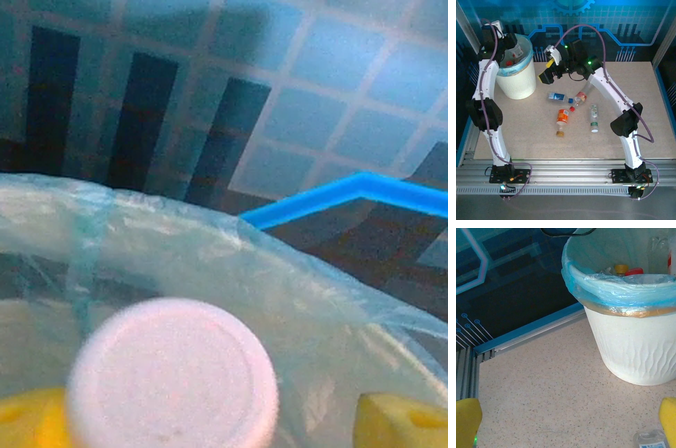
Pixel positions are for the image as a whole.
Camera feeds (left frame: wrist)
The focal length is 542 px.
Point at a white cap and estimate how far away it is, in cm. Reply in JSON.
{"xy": [172, 409], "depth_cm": 8.0}
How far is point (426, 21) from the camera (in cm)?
21.8
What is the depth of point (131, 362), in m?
0.084
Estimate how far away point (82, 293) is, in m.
0.184
